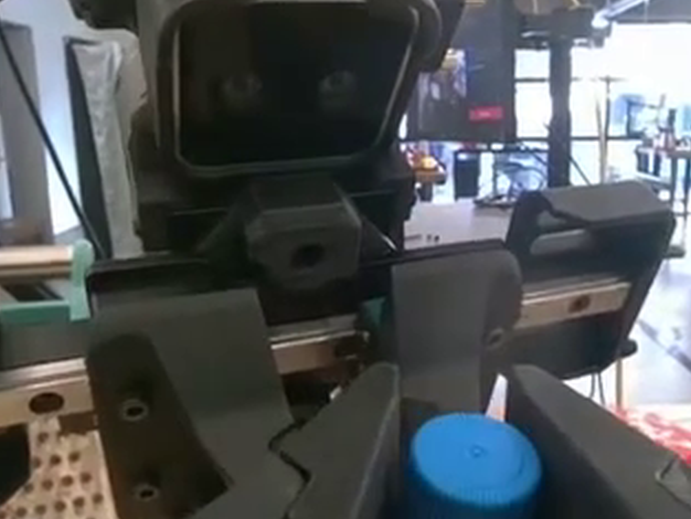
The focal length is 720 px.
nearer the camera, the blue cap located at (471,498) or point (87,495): The blue cap located at (471,498)
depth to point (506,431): 9.0 centimeters
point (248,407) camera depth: 12.5 centimeters
